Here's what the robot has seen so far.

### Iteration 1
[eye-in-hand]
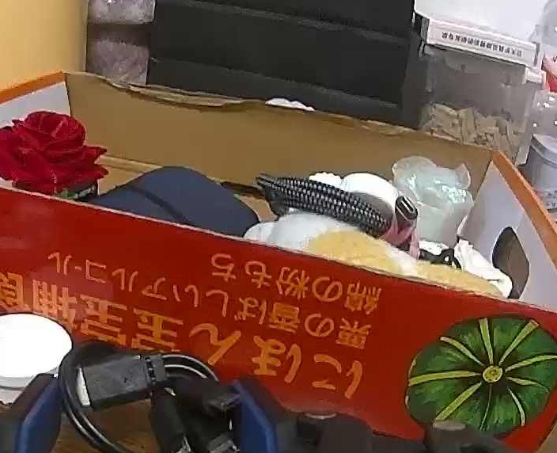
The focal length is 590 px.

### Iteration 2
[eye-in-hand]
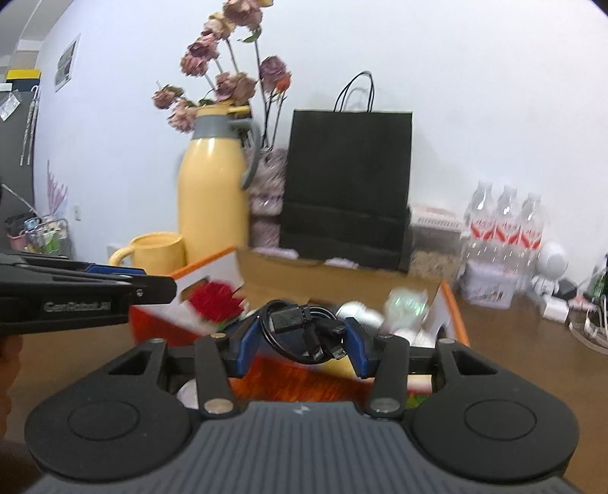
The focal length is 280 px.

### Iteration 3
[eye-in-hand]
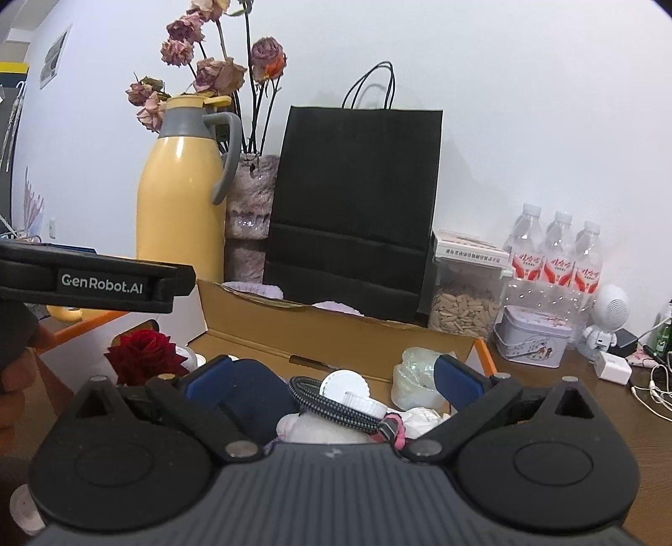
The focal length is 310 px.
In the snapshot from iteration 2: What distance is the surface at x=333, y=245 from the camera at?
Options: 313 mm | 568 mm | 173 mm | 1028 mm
568 mm
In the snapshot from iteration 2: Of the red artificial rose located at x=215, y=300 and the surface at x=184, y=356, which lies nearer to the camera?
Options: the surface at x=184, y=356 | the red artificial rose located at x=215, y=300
the surface at x=184, y=356
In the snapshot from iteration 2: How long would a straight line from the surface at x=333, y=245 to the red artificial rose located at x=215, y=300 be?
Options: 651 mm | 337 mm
337 mm
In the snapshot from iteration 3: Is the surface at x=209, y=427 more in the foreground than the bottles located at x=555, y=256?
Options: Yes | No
Yes
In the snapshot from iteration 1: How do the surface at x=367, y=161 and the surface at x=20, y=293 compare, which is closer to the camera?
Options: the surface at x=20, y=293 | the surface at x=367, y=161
the surface at x=20, y=293
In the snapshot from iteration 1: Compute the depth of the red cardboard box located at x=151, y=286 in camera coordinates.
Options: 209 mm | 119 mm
209 mm
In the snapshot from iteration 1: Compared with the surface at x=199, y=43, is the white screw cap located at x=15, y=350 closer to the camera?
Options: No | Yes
Yes
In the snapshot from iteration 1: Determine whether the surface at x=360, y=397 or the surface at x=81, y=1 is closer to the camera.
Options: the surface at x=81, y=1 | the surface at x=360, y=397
the surface at x=360, y=397
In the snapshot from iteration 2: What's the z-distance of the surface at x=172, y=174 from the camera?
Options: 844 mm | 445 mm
844 mm
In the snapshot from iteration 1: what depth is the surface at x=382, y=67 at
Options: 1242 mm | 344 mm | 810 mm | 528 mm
528 mm
